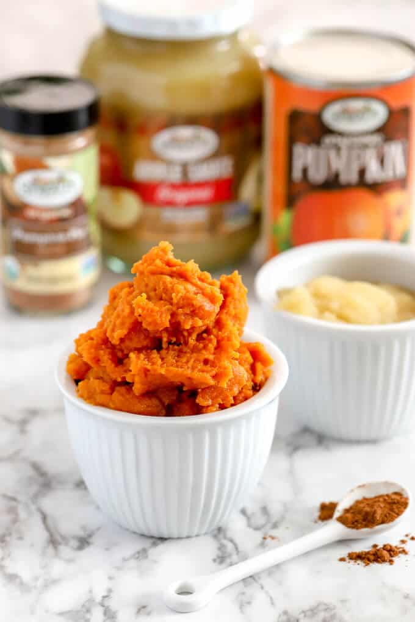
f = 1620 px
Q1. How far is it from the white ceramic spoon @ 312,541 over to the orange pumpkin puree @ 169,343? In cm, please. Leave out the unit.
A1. 10

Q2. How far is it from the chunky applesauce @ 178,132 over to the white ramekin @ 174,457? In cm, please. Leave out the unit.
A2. 26

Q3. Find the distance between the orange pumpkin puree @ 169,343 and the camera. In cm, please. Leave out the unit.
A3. 66

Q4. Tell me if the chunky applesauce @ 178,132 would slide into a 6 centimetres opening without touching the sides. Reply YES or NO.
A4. NO

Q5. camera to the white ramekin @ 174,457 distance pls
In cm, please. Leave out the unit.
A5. 66

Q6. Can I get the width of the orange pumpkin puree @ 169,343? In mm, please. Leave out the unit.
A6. 72

